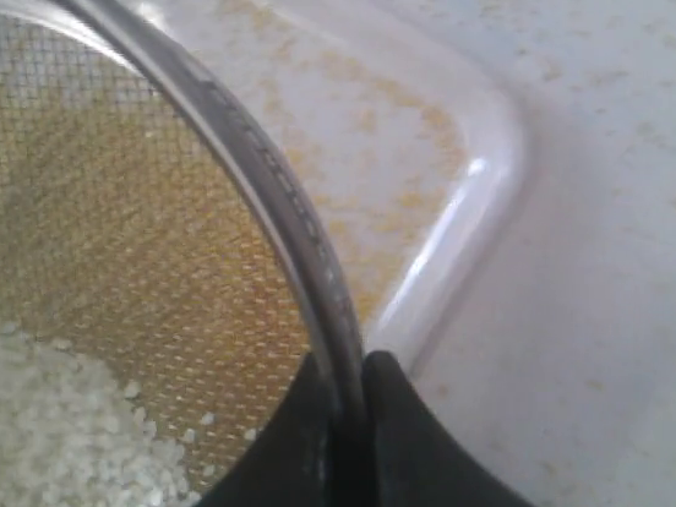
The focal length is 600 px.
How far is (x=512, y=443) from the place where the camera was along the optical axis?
0.20m

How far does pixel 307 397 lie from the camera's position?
0.10 m

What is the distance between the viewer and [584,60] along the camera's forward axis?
189 millimetres

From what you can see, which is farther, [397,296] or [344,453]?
[397,296]

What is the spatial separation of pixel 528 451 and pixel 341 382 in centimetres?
13.1

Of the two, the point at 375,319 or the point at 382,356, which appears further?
the point at 375,319

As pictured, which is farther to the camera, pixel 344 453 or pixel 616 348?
pixel 616 348

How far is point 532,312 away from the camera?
19.8 cm

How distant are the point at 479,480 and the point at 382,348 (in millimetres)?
130

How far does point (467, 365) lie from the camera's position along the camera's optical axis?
0.662ft

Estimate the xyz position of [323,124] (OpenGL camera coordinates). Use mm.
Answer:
(-5, 43, -199)

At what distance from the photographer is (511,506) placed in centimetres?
6.6

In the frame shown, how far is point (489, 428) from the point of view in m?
0.20

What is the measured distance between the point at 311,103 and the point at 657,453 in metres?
0.16

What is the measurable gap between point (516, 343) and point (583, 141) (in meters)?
0.07

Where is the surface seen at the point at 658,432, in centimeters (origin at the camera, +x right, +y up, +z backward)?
(10.2, -5.7, -19.6)

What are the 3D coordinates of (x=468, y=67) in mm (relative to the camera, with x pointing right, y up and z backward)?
(41, 59, -191)

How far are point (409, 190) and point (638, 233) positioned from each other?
0.07 meters

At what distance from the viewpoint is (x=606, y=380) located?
7.73 inches

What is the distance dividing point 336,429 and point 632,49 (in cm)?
15.9

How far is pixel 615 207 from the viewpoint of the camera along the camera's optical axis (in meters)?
0.19
